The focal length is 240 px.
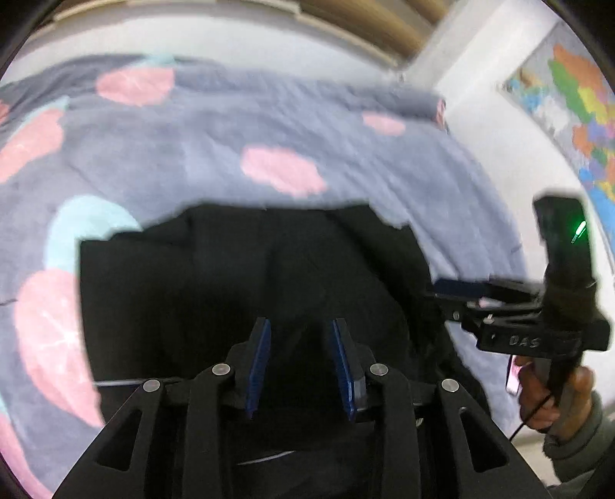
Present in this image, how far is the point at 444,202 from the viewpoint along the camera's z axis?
0.475m

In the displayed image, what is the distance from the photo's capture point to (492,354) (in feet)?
1.270

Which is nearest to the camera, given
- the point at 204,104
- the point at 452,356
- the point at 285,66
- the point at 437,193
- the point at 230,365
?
the point at 230,365

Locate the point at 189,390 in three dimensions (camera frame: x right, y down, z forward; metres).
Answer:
(-0.042, 0.047, 0.071)

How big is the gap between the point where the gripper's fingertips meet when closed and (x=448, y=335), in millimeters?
296

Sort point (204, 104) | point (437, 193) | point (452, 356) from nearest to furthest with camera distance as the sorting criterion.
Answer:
point (452, 356) < point (204, 104) < point (437, 193)

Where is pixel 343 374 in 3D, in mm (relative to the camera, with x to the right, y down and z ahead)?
(15, 42, 81)

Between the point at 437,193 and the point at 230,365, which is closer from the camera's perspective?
the point at 230,365

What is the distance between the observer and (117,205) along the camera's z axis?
8.78 inches

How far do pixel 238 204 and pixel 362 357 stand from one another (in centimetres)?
27.0

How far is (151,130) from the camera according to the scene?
0.958ft

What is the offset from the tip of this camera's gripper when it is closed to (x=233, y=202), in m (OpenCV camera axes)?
(-0.094, -0.116, 0.173)

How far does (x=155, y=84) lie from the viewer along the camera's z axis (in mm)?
330

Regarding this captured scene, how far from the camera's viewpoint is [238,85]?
1.411 feet

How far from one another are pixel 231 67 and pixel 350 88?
37.6 cm

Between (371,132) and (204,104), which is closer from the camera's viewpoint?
(204,104)

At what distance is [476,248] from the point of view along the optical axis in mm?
440

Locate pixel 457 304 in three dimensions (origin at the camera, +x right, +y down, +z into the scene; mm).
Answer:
(142, 38, 183)

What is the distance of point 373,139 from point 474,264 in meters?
0.386

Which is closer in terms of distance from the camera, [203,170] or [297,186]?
[203,170]

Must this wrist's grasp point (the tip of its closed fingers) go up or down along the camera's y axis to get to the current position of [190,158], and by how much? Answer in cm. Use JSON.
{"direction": "up", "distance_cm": 19.1}

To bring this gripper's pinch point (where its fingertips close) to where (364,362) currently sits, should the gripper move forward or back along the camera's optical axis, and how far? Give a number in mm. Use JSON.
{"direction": "back", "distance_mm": 45}

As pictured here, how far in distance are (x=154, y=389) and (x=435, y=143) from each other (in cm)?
72.9

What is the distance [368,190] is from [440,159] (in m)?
0.266

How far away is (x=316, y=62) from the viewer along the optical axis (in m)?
0.556

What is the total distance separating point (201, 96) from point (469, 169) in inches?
26.89

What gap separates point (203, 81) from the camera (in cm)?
38.8
